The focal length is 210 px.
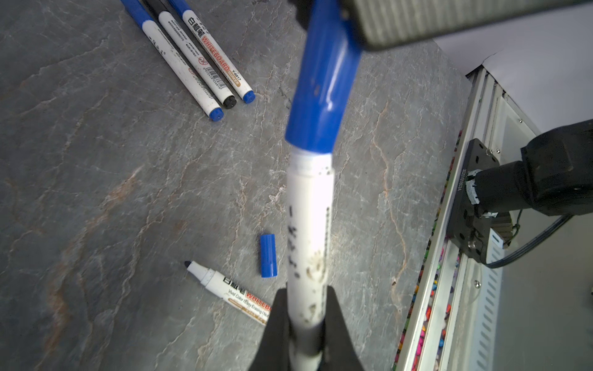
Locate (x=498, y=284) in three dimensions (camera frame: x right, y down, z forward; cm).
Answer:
(29.2, 14.0, 30.7)

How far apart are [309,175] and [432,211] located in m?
0.306

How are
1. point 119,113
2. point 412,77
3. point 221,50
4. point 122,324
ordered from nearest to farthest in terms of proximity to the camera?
point 122,324, point 119,113, point 221,50, point 412,77

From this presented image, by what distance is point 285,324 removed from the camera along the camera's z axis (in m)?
0.066

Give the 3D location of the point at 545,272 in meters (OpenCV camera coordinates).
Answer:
(0.424, 0.145, 0.359)

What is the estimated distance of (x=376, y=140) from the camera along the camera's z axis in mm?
284

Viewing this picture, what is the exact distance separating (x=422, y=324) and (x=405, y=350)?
3.6 centimetres

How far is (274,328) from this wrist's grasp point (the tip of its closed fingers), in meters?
0.034

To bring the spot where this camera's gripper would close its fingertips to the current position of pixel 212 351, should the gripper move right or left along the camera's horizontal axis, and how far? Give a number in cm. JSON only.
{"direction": "left", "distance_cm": 6.7}

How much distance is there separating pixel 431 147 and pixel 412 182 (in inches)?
3.18

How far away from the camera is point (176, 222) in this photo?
17.3 cm

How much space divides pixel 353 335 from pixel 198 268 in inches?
6.29

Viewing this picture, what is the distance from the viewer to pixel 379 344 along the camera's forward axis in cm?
21.4

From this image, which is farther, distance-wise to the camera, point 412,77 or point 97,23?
point 412,77

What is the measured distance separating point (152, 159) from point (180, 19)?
14.8 centimetres

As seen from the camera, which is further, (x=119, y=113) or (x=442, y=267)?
(x=442, y=267)

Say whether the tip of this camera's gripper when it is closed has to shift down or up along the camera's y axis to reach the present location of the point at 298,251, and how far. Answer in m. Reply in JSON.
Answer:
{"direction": "up", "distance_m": 0.033}

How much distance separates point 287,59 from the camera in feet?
0.854

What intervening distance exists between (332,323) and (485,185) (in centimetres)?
35.4

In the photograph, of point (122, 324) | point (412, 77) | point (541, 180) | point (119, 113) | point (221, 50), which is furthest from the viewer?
point (412, 77)

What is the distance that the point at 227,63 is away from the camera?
0.212 meters

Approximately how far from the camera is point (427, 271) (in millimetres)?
265

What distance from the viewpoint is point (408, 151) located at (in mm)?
305

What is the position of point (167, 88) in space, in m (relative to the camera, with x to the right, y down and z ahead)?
(-0.126, -0.083, 0.197)

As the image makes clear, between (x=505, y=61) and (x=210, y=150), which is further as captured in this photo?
(x=505, y=61)

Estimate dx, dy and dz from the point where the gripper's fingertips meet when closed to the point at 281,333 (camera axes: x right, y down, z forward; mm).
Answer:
(-5, -9, -32)

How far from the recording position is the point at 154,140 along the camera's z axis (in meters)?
0.182
